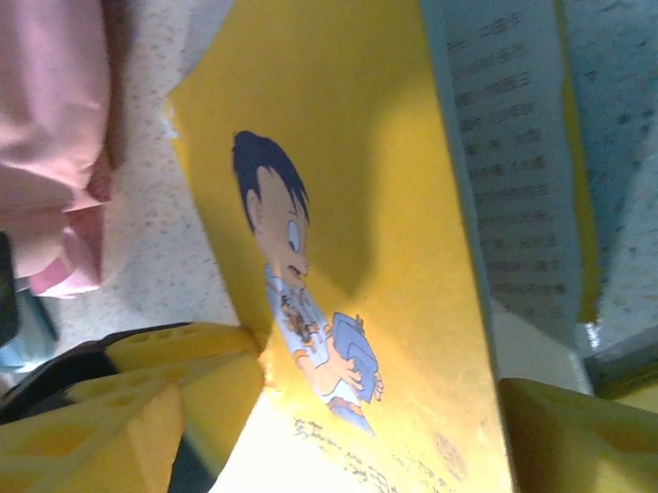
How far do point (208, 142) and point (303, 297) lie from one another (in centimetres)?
6.9

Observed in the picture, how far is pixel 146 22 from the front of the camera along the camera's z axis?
16.5 centimetres

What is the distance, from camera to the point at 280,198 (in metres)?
0.125

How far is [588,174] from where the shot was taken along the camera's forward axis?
0.337 ft

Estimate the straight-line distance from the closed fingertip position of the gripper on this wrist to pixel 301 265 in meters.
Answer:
0.048

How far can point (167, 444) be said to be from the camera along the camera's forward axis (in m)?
0.091

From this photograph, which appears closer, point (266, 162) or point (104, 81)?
point (266, 162)

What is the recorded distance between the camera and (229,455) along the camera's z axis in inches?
5.19

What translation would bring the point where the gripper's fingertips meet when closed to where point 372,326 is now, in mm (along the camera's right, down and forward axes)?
(10, -14, 14)

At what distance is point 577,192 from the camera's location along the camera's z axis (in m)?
0.105

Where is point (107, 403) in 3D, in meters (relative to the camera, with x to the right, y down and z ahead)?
(-0.044, 0.030, 0.079)

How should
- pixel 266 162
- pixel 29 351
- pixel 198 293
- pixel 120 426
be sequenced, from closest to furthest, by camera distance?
1. pixel 120 426
2. pixel 266 162
3. pixel 198 293
4. pixel 29 351

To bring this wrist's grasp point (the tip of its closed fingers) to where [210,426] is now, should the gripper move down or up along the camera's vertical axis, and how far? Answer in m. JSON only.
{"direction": "down", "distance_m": 0.022}

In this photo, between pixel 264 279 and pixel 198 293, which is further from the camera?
pixel 198 293

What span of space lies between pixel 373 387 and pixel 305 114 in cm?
7.9

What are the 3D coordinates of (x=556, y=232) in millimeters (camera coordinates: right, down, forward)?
(63, -5, 111)

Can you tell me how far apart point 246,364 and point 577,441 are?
109 mm

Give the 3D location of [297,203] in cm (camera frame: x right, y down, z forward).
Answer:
(-1.0, -1.4, 11.7)

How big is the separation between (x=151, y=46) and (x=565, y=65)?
0.511 ft

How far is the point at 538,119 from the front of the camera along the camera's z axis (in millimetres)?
104

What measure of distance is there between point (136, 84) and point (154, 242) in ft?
0.261

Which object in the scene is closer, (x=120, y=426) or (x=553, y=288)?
(x=120, y=426)

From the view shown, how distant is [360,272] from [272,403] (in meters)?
0.130

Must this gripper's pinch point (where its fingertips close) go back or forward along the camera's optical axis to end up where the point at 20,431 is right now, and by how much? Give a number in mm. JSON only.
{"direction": "back", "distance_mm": 24}

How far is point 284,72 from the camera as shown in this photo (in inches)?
3.97

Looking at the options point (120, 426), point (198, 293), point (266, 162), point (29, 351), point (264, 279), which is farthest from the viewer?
point (29, 351)

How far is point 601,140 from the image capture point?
0.099 metres
